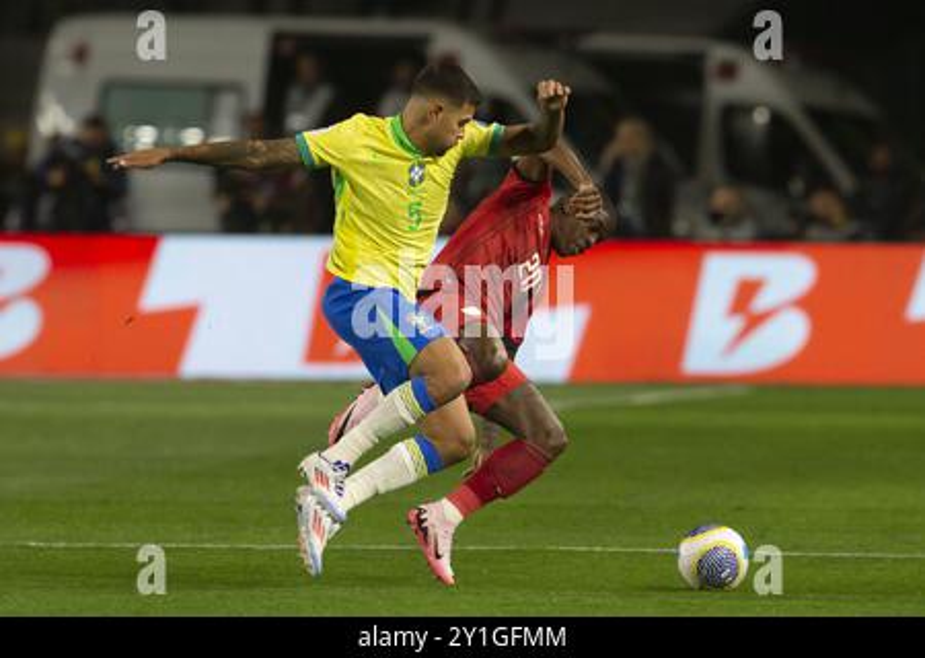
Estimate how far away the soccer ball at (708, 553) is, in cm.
1160.9
